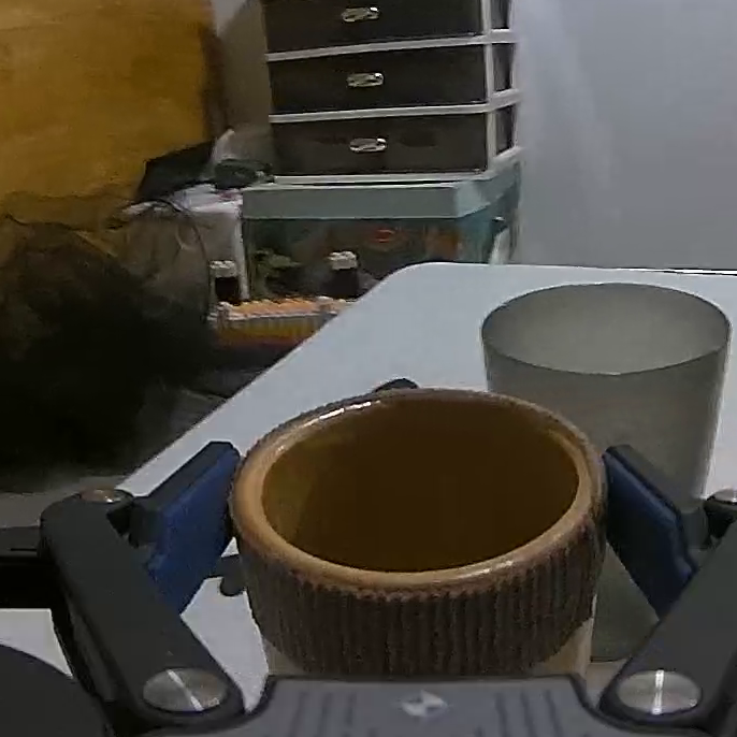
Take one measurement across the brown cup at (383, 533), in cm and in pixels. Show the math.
True size ≈ 5.8 cm
Endpoints: (236, 536), (603, 529)
Size in the image = √((603 - 236)² + (536 - 529)²) = 367 px
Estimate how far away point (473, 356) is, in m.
0.470
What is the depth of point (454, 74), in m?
0.967
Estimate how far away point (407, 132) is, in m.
1.003
